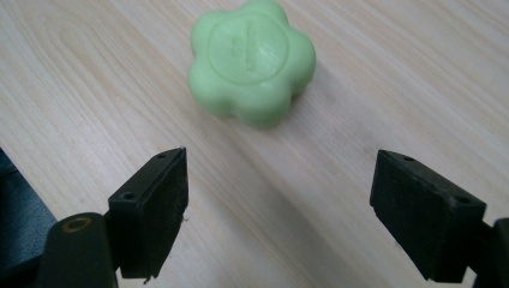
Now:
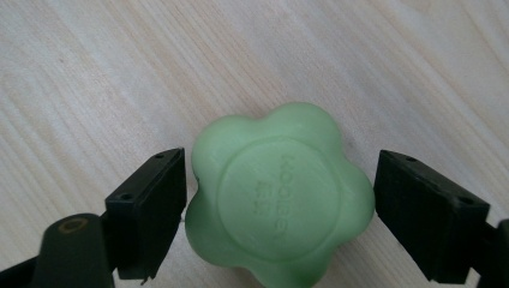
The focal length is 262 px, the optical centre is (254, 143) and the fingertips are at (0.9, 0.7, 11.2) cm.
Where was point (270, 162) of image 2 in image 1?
[239, 27]
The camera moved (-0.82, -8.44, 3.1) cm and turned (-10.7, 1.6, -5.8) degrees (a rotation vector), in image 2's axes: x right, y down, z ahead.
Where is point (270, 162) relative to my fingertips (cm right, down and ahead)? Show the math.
Match in image 1: (239, 27)
Lens distortion: small
With the camera's turn undone = (239, 27) rotated by (10.7, -1.6, 5.8) degrees = (245, -39)
Disparity in y = -39 - 162 = -201 px
Pixels from centre = -39 - 143 = -182 px
Depth = (focal length * move down - pixels from centre * move ahead) / disparity = (262 * (-8.44) - (-182) * 3.1) / (-201) = (-2211.28 - (-564.2)) / (-201) = -1647.08 / (-201) = 8.2 cm
Right of the camera = (x - centre x) * depth / focal length = (270 - 254) * 8.2 / 262 = 0.5 cm
Down from the camera = (y - centre y) * depth / focal length = (162 - 143) * 8.2 / 262 = 0.6 cm
Offset = (right, down, depth) - fingertips = (0.5, 0.6, 8.2) - (0.9, 0.7, 11.2) = (-0.4, -0.1, -3.0) cm
Between the fingers? maybe
